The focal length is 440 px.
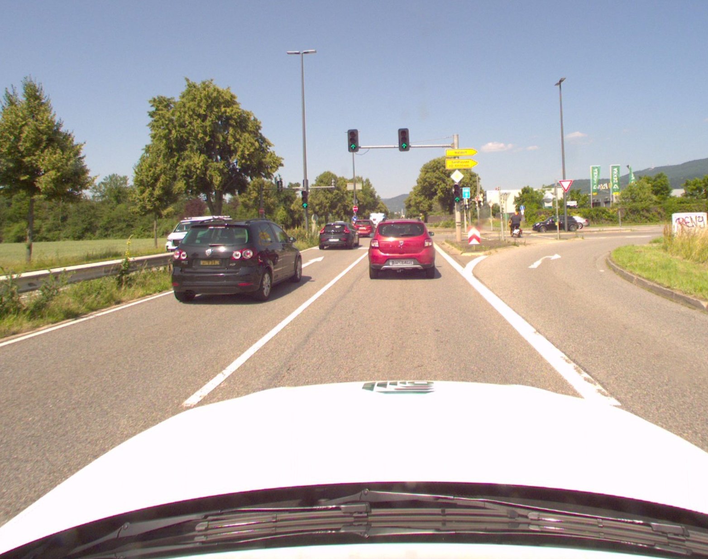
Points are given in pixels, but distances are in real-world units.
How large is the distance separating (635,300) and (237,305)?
23.5 feet

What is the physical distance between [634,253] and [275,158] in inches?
1561

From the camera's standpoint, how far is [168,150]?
152ft

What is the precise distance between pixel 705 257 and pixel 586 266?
9.75ft

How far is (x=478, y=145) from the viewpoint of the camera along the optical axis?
2521 centimetres

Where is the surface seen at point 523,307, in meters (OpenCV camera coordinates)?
(2.86, 0.45, 7.27)

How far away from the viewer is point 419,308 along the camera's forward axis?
7.52 m

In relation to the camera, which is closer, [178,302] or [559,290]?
[178,302]

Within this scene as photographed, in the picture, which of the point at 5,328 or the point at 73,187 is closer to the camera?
the point at 5,328

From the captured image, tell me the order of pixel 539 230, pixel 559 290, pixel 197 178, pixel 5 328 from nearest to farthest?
1. pixel 5 328
2. pixel 559 290
3. pixel 539 230
4. pixel 197 178

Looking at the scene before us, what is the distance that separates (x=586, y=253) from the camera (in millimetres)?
17153

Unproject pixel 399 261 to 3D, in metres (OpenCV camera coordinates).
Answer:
(1.16, -0.45, 10.80)

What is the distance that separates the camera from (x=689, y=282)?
25.7ft

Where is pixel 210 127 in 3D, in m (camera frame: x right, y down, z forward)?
(-14.10, -14.89, 43.14)

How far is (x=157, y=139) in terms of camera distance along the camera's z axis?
1688 inches

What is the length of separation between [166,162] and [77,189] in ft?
44.5

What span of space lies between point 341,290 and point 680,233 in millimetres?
11825

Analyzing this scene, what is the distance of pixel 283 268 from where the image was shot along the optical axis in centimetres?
989

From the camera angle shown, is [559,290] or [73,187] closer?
[559,290]

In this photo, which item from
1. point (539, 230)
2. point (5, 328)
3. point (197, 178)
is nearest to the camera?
point (5, 328)

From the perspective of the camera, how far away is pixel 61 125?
26.1m

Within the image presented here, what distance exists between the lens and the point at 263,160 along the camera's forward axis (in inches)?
1869

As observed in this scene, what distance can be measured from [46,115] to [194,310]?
23.5m
